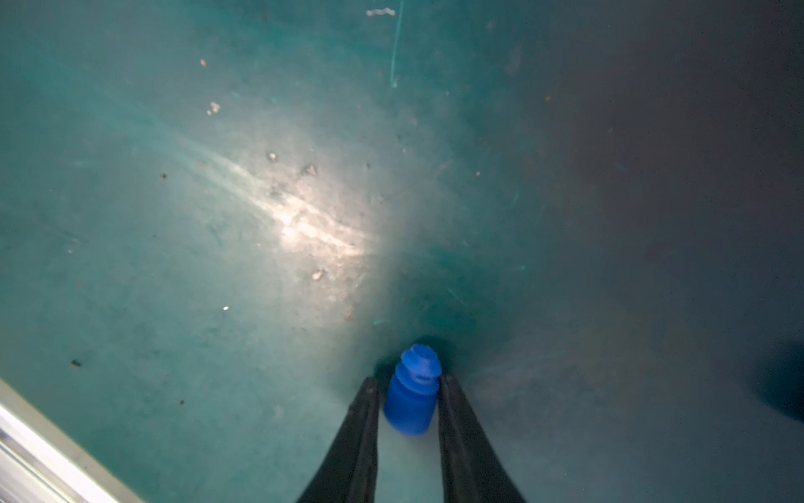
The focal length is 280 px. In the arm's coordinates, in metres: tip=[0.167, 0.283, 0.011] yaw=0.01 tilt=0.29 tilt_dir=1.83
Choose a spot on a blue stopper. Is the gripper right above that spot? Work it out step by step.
Blue stopper: pixel (411, 399)
Where the gripper would land: (404, 396)
Gap right in the image ≈ 0.003 m
Gap up in the image ≈ 0.008 m
Image right, in the arm's axes = (cos(yaw), sin(yaw)) = (cos(0.01), sin(0.01)) = (1.000, 0.010)
Image up, in the arm's axes = (-sin(yaw), cos(yaw)) = (-0.010, 1.000)
Move = gap right × image right + gap up × image up = 0.003 × (1.000, 0.010) + 0.008 × (-0.010, 1.000) = (0.003, 0.008) m
Goal = tip + move = (0.167, 0.283) + (0.003, 0.008) = (0.170, 0.291) m
Length of the move = √(0.003² + 0.008²) = 0.009 m
Lined up (within 0.02 m)? 0.009 < 0.02, so yes
